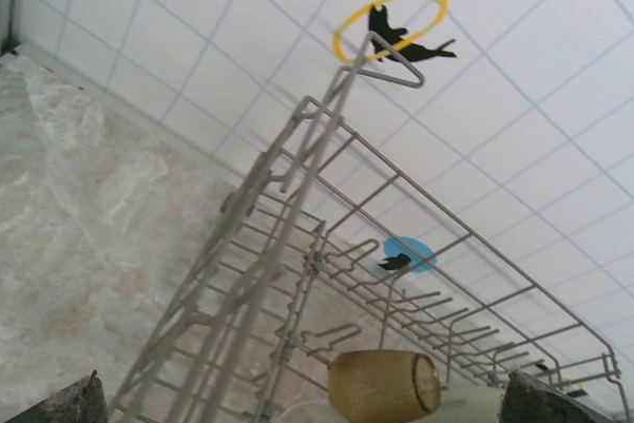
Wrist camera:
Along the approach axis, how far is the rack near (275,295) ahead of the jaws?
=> approx. 32.0 centimetres
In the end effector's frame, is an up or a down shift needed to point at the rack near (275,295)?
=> down
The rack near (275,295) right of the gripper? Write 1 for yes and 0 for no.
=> 0
